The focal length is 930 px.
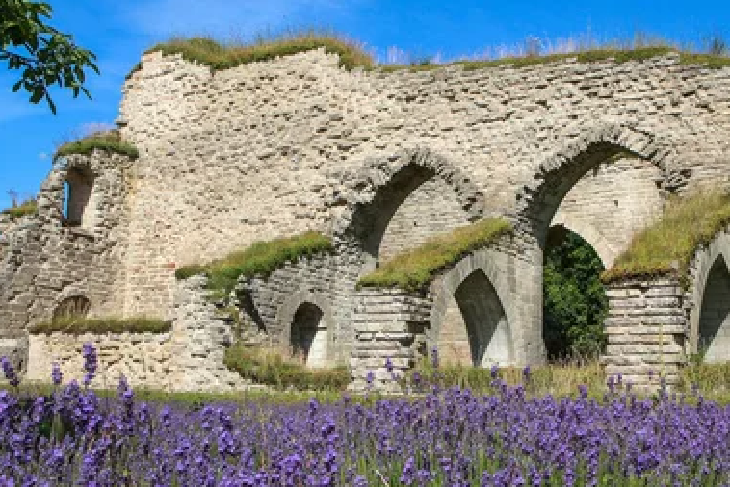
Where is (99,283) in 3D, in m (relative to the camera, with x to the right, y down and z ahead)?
(-5.98, 0.91, 21.42)

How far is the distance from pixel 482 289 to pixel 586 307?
1045 centimetres

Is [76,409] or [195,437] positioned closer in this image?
[76,409]

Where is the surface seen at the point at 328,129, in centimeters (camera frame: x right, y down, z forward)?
(-72, -226, 1852)

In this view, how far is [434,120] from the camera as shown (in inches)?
666

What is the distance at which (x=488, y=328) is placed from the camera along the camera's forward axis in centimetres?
1561

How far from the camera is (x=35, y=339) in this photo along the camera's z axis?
63.9 ft

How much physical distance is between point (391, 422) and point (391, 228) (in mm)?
18425

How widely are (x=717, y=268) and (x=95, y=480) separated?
40.6 feet

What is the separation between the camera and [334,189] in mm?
18183

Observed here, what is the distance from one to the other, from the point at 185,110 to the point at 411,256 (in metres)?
9.25

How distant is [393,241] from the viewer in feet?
76.5

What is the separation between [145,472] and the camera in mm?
3685

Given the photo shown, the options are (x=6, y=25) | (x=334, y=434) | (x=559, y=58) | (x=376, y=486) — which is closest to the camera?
(x=334, y=434)

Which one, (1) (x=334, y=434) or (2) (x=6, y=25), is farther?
(2) (x=6, y=25)

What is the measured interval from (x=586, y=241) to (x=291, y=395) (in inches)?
551

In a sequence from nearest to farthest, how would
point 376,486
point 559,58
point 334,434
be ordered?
1. point 334,434
2. point 376,486
3. point 559,58

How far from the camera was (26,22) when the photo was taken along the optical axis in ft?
20.8

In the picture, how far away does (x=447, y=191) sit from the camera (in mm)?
22403

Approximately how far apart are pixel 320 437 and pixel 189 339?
12459mm

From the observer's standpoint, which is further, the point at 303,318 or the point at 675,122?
the point at 303,318

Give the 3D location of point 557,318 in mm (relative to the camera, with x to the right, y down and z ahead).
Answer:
(5213, 2034, 24816)

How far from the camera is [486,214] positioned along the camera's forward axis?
15925 millimetres
